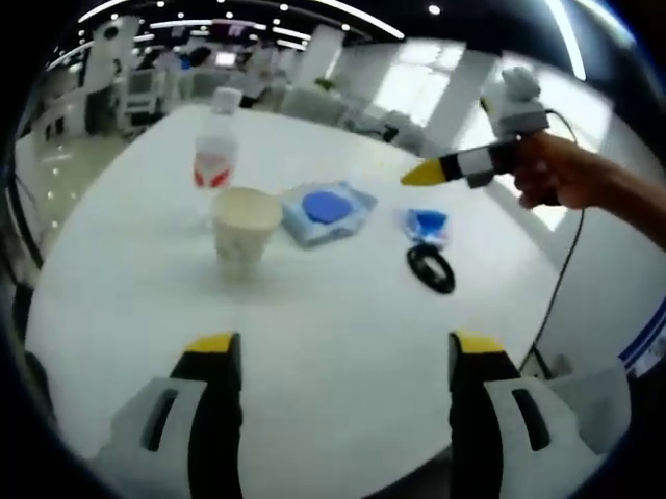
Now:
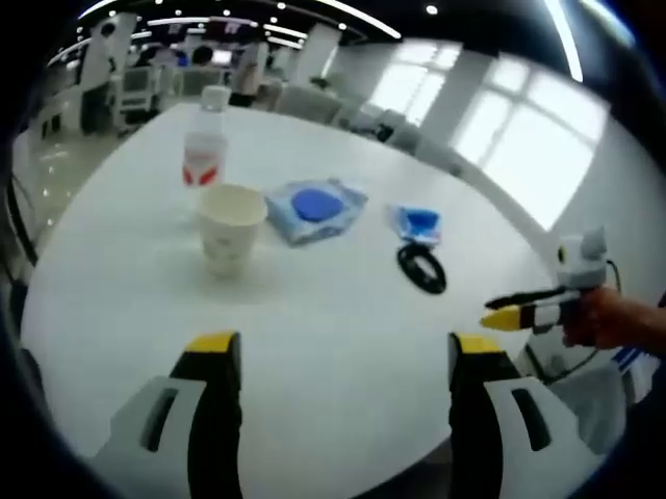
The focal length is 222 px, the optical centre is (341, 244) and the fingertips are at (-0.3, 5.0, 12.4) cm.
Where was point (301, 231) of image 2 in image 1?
[312, 233]
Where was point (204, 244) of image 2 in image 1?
[217, 248]
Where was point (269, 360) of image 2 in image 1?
[273, 360]
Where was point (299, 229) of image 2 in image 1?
[309, 231]
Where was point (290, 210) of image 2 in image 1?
[301, 213]
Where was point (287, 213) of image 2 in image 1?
[298, 216]
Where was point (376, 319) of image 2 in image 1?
[386, 320]
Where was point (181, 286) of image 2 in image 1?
[190, 290]
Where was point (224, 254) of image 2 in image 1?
[237, 257]
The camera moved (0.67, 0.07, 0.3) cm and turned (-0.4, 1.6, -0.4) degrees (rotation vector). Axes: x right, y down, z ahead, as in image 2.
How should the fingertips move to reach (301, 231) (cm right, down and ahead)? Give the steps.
Same point in image 1: (312, 233)
Lens distortion: small
Without the rotation = (312, 233) rotated by (0.4, -1.6, 0.4) degrees = (306, 231)
Parallax in x = 306 - 301 = 5 px, too small to triangulate
Estimated depth ≈ 30.9 cm
Right of the camera ≈ -5.7 cm
Down from the camera ≈ -1.9 cm
Offset = (right, down, depth) - fingertips = (-5.7, -1.9, 30.9) - (-0.3, 5.0, 12.4) = (-5.4, -6.9, 18.5) cm
Between the fingers? no
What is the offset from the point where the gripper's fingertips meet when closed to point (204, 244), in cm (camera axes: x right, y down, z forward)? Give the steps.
Same point in image 1: (217, 248)
Lens distortion: too large to triangulate
Estimated depth ≈ 19.1 cm
Right of the camera ≈ -13.7 cm
Down from the camera ≈ 0.0 cm
Offset = (right, down, depth) - fingertips = (-13.7, 0.0, 19.1) - (-0.3, 5.0, 12.4) = (-13.4, -5.0, 6.7) cm
Between the fingers? no
